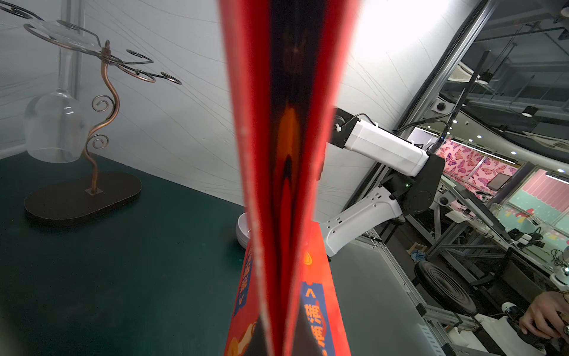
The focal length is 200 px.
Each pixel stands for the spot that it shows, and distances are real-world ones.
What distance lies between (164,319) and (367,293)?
0.570 metres

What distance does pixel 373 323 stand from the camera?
546 mm

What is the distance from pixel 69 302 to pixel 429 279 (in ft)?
4.979

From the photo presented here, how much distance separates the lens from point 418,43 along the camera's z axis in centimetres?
61.5

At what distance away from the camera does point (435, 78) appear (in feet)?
2.110

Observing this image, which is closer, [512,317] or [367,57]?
[367,57]

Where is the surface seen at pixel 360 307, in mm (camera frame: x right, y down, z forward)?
(229, 365, 571)

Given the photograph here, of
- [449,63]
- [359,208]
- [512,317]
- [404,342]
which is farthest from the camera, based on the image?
[512,317]

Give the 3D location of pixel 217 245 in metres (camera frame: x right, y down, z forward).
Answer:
(-0.169, 0.183, 0.532)

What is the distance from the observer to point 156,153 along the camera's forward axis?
0.676 meters

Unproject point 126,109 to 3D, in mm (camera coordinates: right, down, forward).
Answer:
(-479, -181, 619)

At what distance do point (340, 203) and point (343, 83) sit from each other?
43.7cm

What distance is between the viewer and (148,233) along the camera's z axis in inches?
18.54

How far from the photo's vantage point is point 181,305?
1.240 feet

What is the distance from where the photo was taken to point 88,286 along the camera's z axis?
339 mm

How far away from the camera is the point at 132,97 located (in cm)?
60.8

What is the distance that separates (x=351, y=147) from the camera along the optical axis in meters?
0.365

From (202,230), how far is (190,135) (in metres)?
0.302

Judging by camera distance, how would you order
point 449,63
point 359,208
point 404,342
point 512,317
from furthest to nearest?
point 512,317, point 449,63, point 404,342, point 359,208

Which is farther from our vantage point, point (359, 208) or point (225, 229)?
point (225, 229)

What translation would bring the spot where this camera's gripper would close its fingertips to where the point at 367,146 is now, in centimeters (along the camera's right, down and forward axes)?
(16.1, -9.5, 28.0)

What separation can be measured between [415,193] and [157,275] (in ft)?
1.853

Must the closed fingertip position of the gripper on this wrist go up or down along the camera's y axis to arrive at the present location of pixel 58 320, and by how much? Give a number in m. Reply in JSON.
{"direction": "down", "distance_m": 0.154}

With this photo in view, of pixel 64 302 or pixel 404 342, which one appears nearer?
pixel 64 302

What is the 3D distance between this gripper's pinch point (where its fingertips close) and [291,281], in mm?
18

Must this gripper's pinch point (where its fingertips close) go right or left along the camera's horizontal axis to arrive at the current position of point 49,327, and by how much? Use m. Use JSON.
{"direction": "left", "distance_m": 0.328}

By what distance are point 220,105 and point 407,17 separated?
61.4 centimetres
